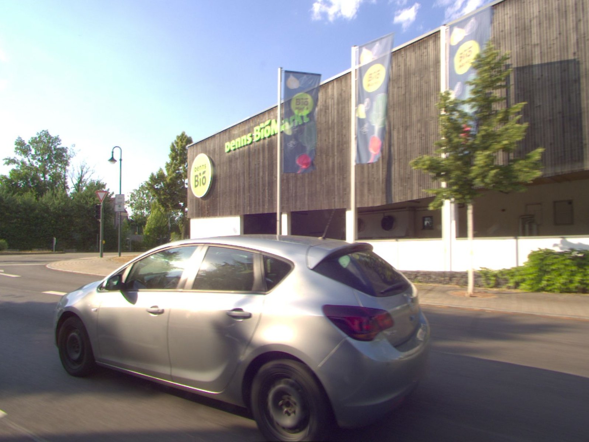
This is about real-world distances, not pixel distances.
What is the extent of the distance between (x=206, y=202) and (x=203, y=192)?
82cm

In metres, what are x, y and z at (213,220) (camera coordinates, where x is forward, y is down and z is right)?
(25.57, -0.02, -5.75)

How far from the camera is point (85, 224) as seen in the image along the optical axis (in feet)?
135

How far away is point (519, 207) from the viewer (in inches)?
664

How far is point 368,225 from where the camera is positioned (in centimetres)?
2223

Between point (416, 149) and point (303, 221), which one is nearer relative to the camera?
point (416, 149)

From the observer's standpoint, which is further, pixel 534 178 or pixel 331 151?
pixel 331 151

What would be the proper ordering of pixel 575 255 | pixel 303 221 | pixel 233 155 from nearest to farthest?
pixel 575 255
pixel 233 155
pixel 303 221

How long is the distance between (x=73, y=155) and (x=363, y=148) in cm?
7327

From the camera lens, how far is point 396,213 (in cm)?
2079

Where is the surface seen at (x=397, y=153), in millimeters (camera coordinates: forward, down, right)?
(14526, -2608, 4123)

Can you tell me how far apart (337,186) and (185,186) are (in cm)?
1788

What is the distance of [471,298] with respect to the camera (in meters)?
8.38

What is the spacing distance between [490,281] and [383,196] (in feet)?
19.8

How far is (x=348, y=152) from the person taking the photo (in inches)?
645

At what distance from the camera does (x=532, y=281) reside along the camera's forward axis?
9131 mm

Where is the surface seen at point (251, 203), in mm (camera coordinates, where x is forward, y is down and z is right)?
(21951, -996, -2608)

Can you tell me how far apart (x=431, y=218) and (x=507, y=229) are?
4.76 meters

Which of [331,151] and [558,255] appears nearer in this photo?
[558,255]

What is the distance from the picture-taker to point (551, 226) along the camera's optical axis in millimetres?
15896

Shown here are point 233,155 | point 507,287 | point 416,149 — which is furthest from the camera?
point 233,155

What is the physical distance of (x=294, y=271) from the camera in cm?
277

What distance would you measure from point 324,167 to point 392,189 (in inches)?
160
